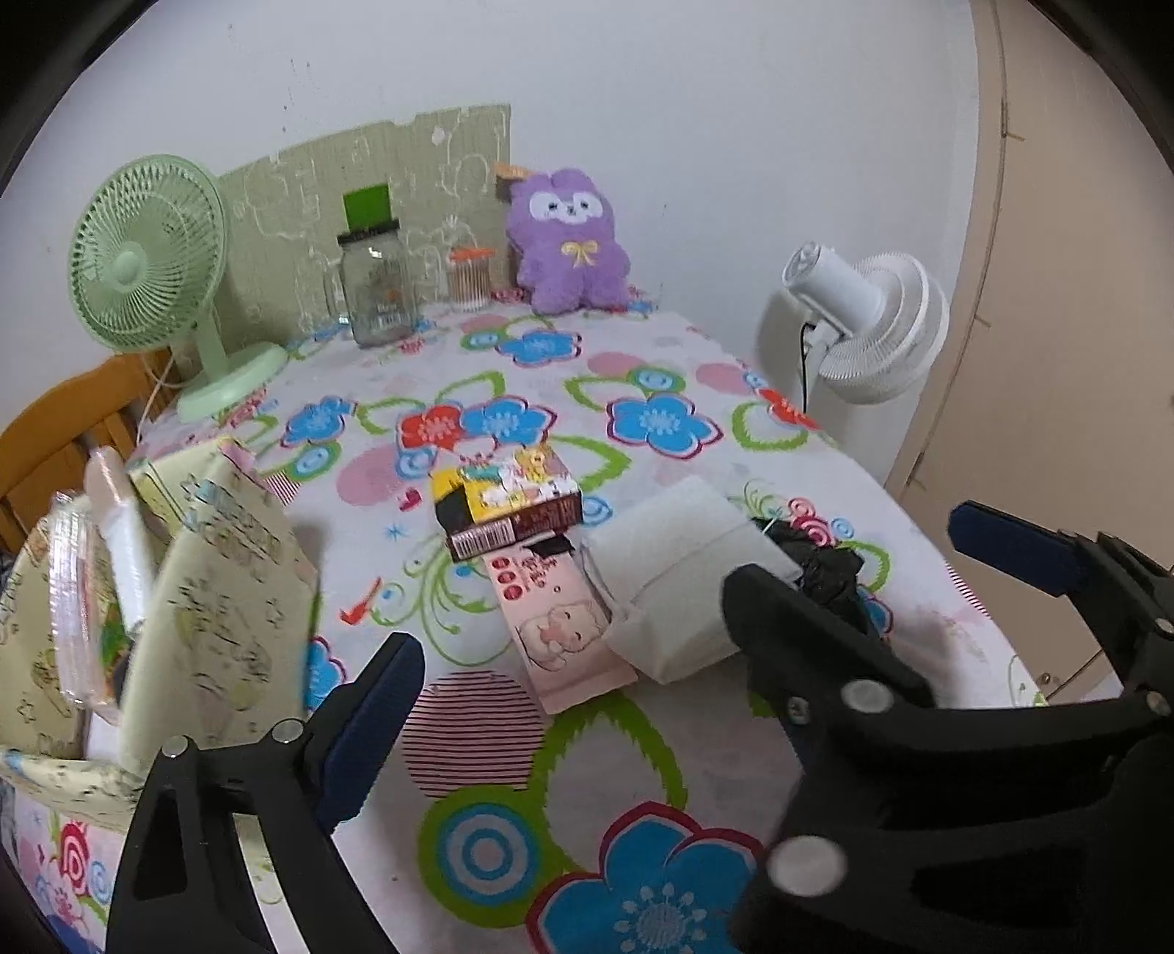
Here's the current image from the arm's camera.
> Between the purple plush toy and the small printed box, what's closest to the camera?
small printed box
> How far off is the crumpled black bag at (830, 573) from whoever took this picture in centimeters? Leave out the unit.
16.6
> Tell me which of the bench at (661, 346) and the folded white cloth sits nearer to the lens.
folded white cloth
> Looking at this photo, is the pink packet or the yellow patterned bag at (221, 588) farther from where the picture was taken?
pink packet
